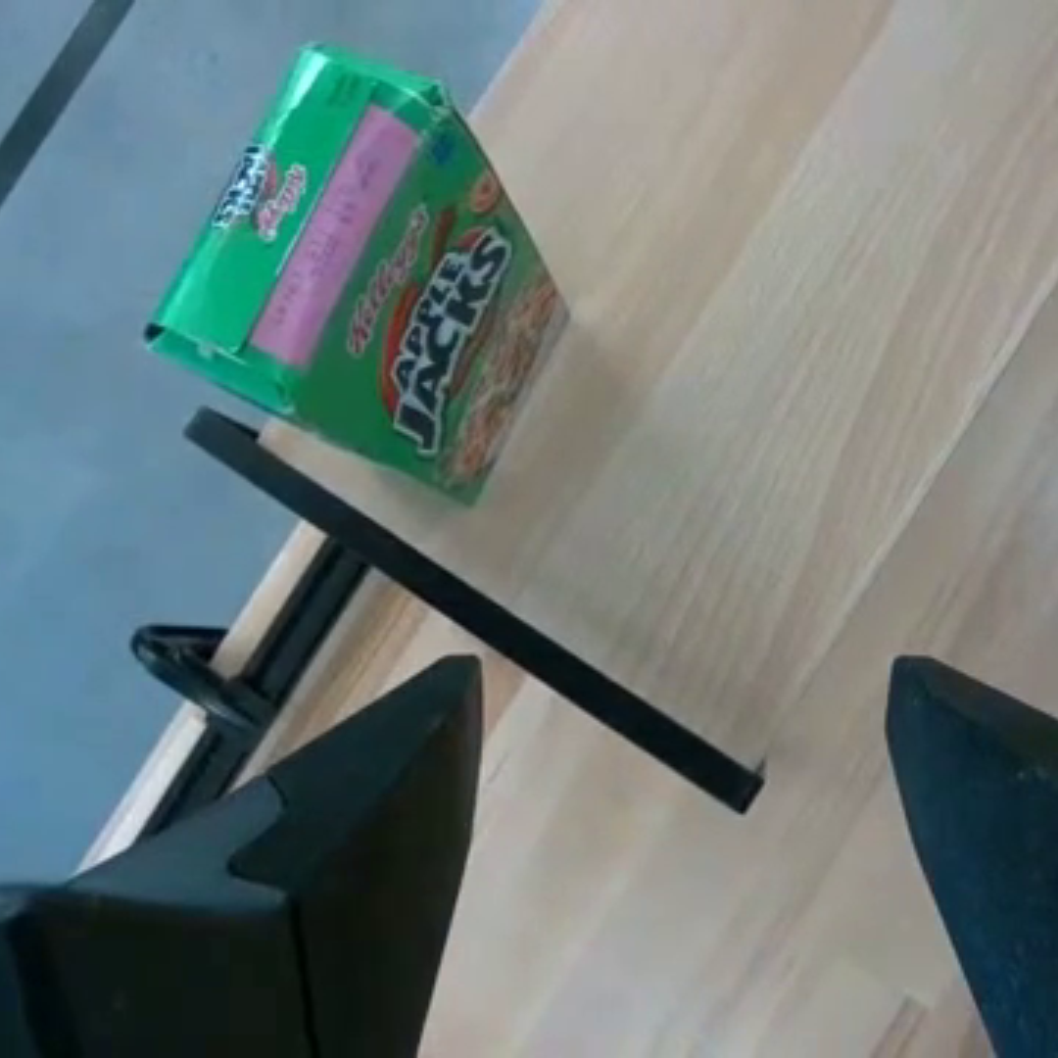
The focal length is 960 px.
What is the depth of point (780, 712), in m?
0.280
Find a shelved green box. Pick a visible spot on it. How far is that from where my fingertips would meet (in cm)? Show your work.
Where the fingertips would meet: at (700, 703), depth ~ 11.0 cm
Shelved green box: at (371, 265), depth ~ 19.8 cm
Ahead = object depth - fingertip depth = 19.8 - 11.0 = 8.8 cm
Right of the fingertips ~ -6.0 cm
Down from the fingertips ~ -7.6 cm
Distance = sqrt(ahead**2 + right**2 + down**2) = sqrt(8.8**2 + (-6.0)**2 + (-7.6)**2) = 13.1 cm
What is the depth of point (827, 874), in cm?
41.1
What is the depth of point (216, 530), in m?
1.451
